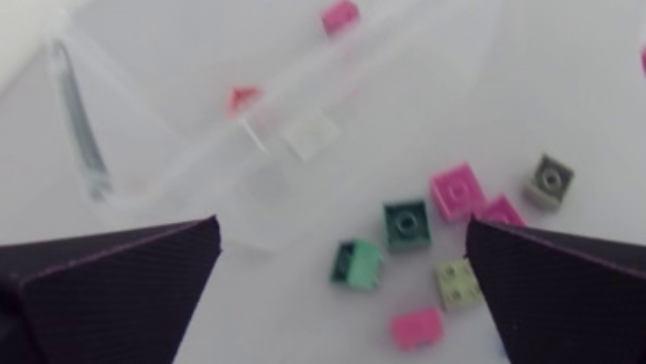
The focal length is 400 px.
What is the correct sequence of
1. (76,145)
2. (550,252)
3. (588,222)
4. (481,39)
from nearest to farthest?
(550,252) < (76,145) < (588,222) < (481,39)

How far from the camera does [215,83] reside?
371 millimetres

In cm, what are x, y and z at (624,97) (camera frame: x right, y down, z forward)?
(27.7, -6.7, 28.4)

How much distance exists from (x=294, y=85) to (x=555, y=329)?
0.114 metres

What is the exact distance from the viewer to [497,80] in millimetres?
318

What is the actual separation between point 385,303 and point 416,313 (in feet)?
0.127

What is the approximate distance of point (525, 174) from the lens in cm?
28.4

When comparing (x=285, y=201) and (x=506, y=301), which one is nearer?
(x=506, y=301)

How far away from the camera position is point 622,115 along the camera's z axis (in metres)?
0.279

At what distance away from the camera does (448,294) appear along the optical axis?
24.6 centimetres

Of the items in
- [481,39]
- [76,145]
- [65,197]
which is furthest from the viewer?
[65,197]

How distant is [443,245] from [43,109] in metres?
0.504

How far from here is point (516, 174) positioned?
0.936ft

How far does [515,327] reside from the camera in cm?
7.8

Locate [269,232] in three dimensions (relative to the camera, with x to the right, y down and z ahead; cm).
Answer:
(-4.1, 3.9, 30.1)

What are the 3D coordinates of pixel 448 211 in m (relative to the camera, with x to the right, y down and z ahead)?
(0.086, 0.022, 0.266)

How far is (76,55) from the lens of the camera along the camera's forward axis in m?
0.212

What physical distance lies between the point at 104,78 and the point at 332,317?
23.3 centimetres

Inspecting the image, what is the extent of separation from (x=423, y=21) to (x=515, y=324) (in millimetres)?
125

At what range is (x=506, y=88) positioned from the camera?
0.313 meters

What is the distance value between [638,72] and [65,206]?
0.600 m

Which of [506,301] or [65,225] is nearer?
[506,301]

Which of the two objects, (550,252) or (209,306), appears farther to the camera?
(209,306)
